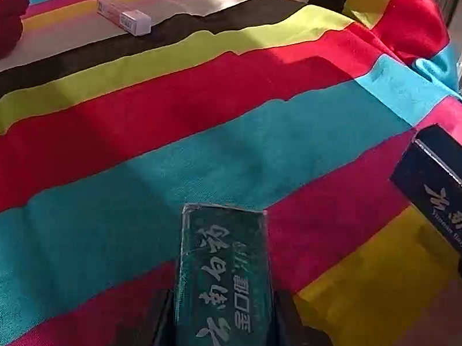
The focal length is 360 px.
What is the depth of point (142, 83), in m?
0.228
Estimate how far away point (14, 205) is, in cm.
15.8
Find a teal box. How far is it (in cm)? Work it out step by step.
Location: (224, 311)
Endpoints: (175, 309), (274, 310)
Size in the image = sqrt((274 - 175)^2 + (310 - 309)^2) = 99 px
Real size ≈ 2.9 cm
Distance = focal length * real size / size in the image = 360 * 2.9 / 99 = 10.5 cm
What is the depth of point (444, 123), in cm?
22.4
